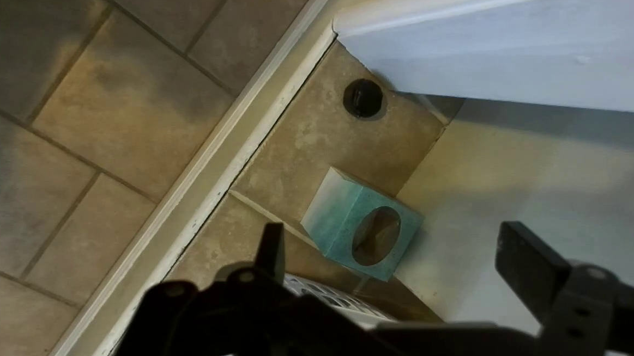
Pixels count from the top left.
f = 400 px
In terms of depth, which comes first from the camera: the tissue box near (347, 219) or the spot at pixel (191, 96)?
The tissue box near (347, 219).

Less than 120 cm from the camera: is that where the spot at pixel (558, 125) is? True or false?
True.

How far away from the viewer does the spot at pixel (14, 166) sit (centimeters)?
82.6 cm.

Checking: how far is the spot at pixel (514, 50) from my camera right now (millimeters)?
327 mm.

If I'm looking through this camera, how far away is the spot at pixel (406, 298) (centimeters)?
63.1 cm.

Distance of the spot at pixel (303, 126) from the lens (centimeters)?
61.6 cm.

